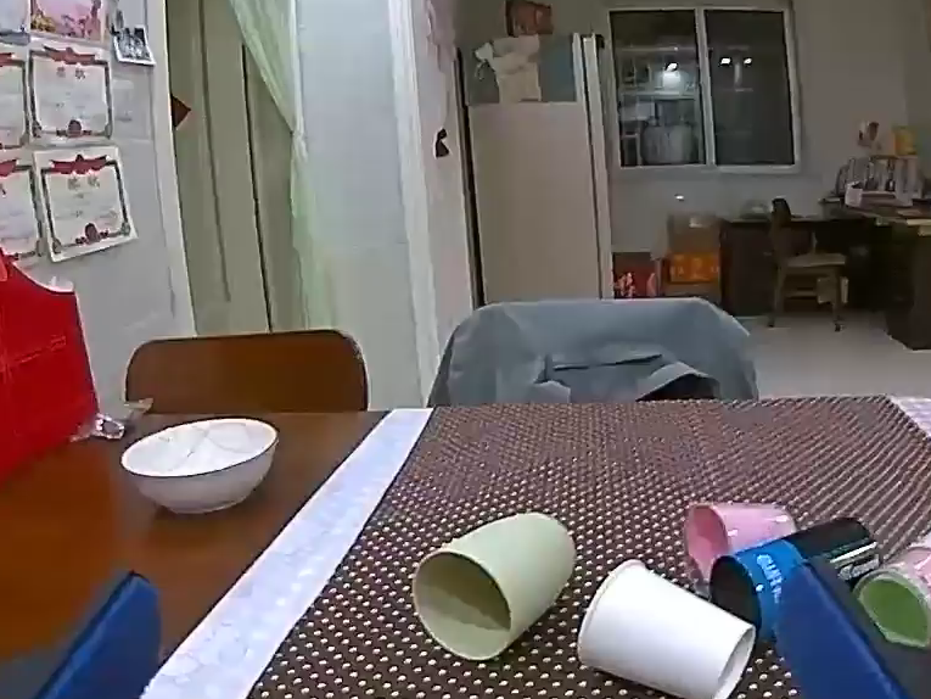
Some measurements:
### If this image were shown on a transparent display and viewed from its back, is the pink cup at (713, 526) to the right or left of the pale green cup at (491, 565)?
left

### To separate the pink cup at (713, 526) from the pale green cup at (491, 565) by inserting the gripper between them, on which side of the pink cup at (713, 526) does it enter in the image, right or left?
left

